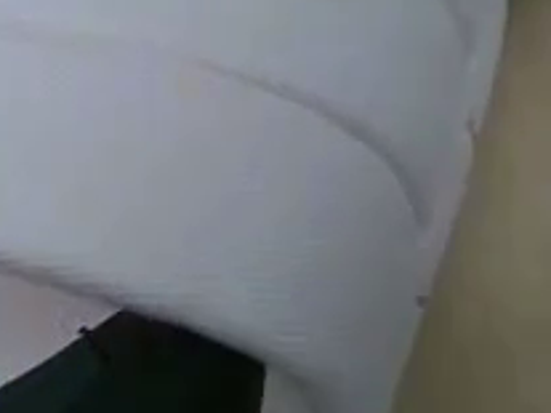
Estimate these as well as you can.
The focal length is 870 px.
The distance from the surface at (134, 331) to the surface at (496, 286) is 7 cm.
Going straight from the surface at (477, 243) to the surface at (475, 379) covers 2 cm.
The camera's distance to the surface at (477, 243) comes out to 13 cm.
